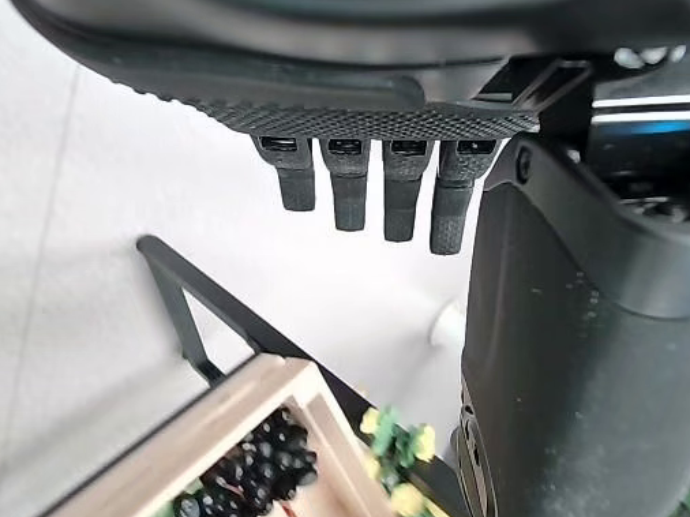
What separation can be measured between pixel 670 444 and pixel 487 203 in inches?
1.92

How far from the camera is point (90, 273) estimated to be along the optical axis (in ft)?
2.000

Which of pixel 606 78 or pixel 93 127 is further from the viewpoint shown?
pixel 93 127

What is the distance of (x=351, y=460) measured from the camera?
43.9 centimetres

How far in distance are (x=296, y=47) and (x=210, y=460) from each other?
0.373 meters

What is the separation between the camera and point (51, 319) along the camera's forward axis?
59.7cm

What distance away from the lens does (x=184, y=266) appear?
61.6cm

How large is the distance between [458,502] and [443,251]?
307 mm

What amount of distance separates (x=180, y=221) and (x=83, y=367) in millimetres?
269

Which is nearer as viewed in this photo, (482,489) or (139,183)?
(482,489)

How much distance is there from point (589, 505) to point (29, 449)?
0.822 meters

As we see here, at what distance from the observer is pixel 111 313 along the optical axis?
66.1cm

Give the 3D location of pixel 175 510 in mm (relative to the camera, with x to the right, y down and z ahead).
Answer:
(-144, 216, 361)

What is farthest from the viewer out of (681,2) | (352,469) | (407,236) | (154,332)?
(154,332)

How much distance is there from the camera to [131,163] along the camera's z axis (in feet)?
1.917

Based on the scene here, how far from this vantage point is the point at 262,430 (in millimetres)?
423

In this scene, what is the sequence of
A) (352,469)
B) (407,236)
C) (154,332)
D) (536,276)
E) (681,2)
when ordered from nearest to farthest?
(681,2) < (536,276) < (407,236) < (352,469) < (154,332)

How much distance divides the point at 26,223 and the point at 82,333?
19.1 centimetres

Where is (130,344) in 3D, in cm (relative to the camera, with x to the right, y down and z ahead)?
(-35.3, 14.3, 70.9)

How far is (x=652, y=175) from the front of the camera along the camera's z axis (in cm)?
5.7

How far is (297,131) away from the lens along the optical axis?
94mm

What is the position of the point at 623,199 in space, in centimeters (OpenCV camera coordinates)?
(4.1, -0.9, 5.9)

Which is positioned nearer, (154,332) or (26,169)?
(26,169)
